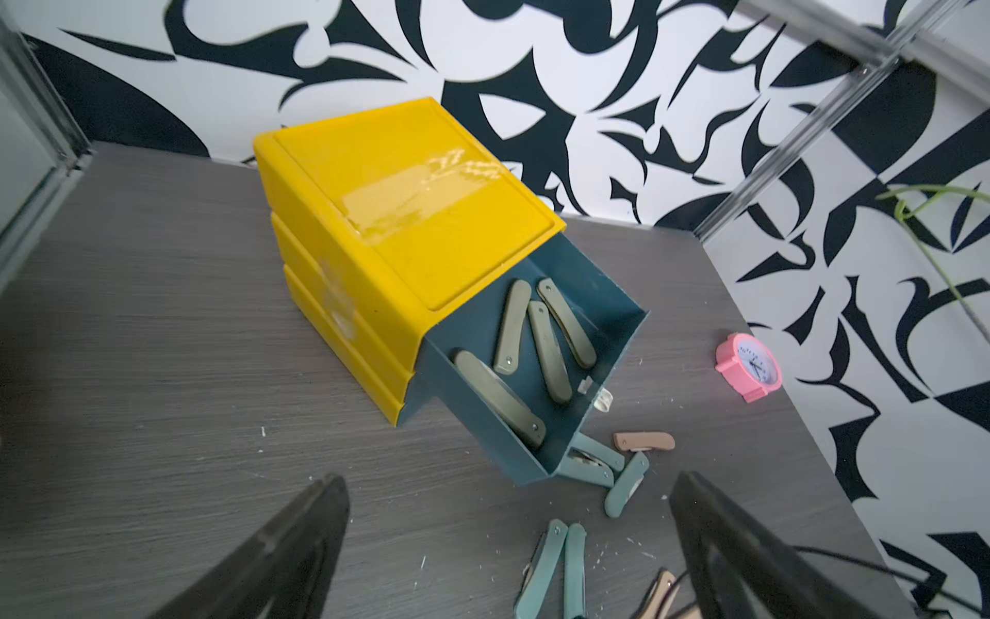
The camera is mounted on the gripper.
Measured along the approach axis, the fingertips are short of the yellow box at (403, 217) by 21 cm.
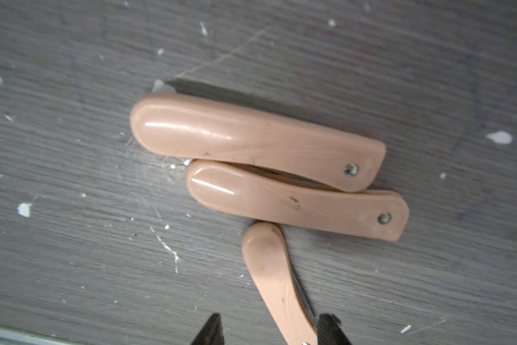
Measured along the approach axis, the fingertips are short of the peach knife at (185, 126) by 2 cm.
